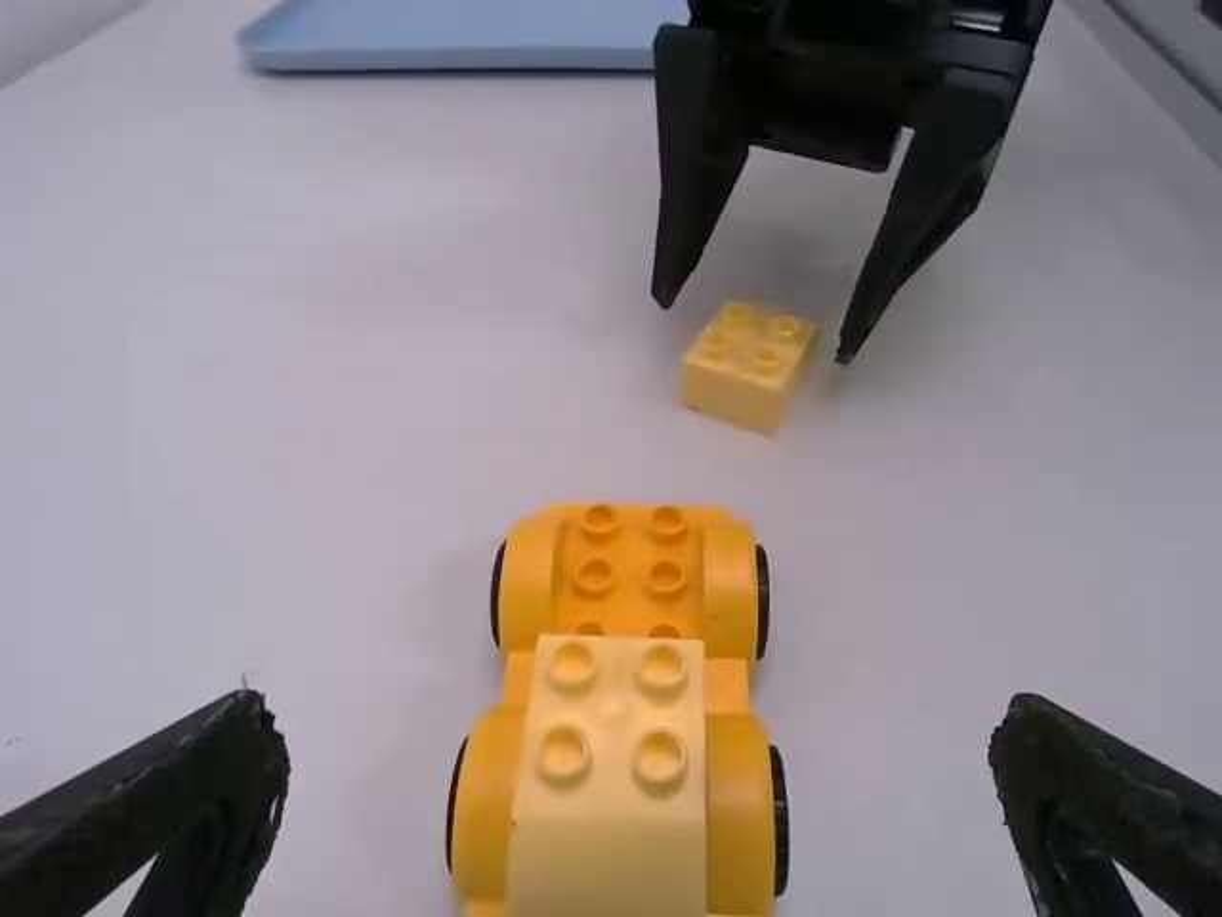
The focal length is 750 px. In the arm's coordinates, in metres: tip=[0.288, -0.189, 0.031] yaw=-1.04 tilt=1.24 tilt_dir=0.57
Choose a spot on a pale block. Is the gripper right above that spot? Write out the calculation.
Pale block: pixel (611, 820)
Going straight down, the gripper lands at: (651, 830)
Error right in the picture ≈ -0.006 m
Error up in the picture ≈ 0.001 m
Picture right, in the arm's axes = (cos(yaw), sin(yaw)) = (cos(-1.04), sin(-1.04)) = (0.506, -0.862)
Picture up, in the arm's axes = (-sin(yaw), cos(yaw)) = (0.862, 0.506)
Move = error right · picture right + error up · picture up = -0.006 · (0.506, -0.862) + 0.001 · (0.862, 0.506) = (-0.002, 0.006) m
Goal = tip + move = (0.288, -0.189) + (-0.002, 0.006) = (0.286, -0.183) m
Length of the move = √((-0.002)² + 0.006²) = 0.006 m
Lined up (within 0.02 m)? 0.006 < 0.02, so yes
